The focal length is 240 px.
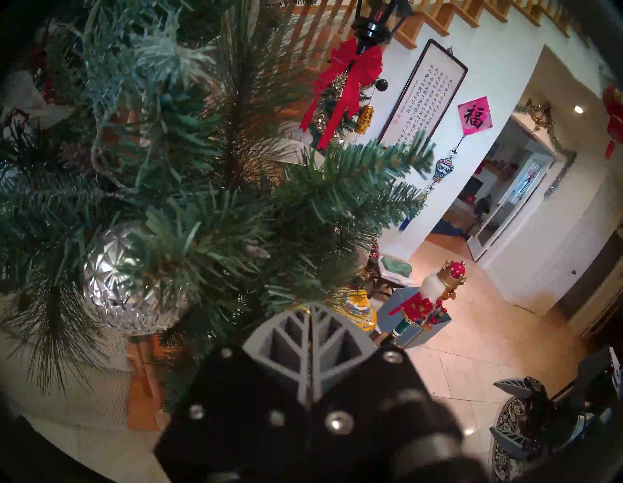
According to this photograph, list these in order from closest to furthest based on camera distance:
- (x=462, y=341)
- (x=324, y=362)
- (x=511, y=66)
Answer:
(x=324, y=362) < (x=511, y=66) < (x=462, y=341)

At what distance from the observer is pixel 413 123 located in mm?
1419

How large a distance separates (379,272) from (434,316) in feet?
4.21

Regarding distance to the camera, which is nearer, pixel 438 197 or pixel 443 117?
pixel 443 117

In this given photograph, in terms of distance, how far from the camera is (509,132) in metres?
2.90

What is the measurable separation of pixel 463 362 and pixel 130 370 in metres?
2.29

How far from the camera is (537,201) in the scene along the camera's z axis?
279.5 cm

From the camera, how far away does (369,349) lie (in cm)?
8.2

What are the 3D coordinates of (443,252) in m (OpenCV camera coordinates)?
(1.985, 0.161, 3.438)

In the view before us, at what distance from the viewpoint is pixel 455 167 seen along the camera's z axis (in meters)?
1.59

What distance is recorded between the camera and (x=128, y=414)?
2.214 ft

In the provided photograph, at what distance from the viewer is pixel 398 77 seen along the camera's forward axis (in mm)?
1254

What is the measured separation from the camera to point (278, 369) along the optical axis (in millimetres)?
73

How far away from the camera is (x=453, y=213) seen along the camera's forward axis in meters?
3.79

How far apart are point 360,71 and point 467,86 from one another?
98.6 centimetres

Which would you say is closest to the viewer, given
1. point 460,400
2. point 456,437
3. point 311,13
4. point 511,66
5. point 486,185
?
point 456,437

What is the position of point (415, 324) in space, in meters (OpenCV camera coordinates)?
(0.282, 0.222, 0.617)

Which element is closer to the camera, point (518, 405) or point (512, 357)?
point (518, 405)

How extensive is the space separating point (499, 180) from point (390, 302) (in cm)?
323.9

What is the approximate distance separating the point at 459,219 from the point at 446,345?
2689mm

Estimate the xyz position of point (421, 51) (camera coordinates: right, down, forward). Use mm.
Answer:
(630, -1092, 1162)

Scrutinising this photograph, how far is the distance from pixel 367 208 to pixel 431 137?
5.325 ft

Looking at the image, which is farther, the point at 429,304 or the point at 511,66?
the point at 511,66
